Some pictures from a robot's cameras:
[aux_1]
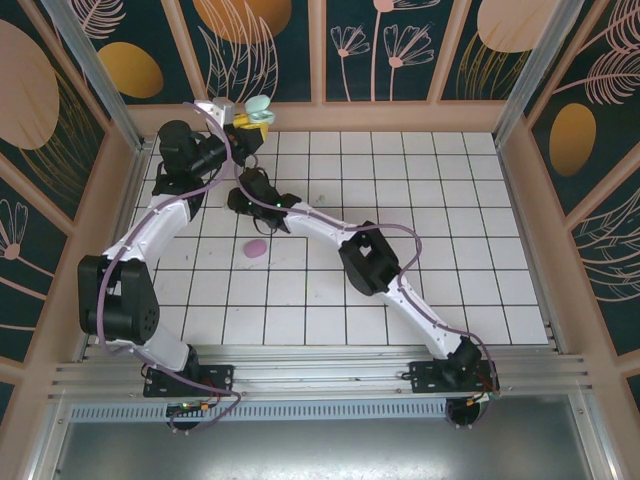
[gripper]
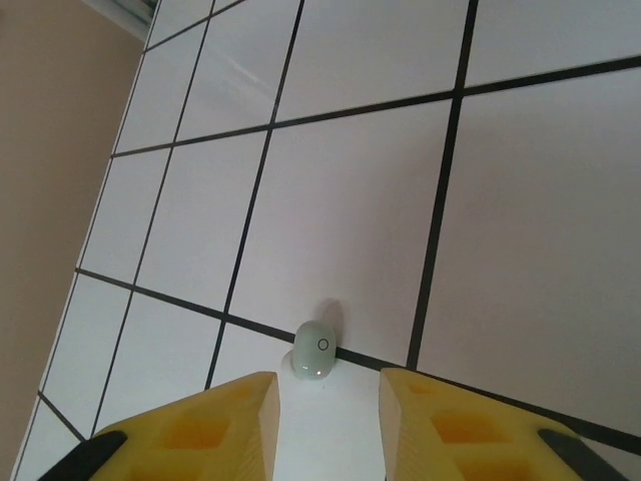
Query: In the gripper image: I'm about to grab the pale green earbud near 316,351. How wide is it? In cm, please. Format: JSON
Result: {"estimate_cm": 1.7}
